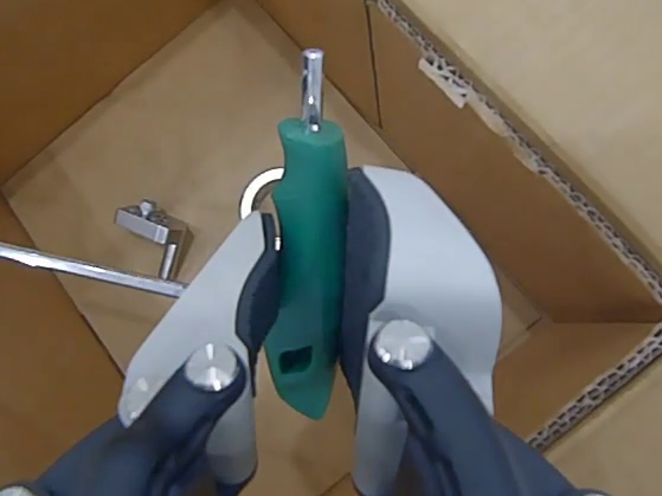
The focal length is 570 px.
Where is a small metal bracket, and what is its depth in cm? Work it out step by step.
Position in the image: (143, 217)
Edge pixels: (135, 204), (181, 260)
Size in the image = √((181 - 135)² + (260 - 204)²) = 72 px
True size ≈ 4.5 cm
Distance = focal length · true size / size in the image = 570 · 4.5 / 72 = 35.6 cm
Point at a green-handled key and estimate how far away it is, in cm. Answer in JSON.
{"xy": [312, 191], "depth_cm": 11.5}
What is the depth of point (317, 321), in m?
0.129
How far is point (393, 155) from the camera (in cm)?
34.7
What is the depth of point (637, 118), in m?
0.165
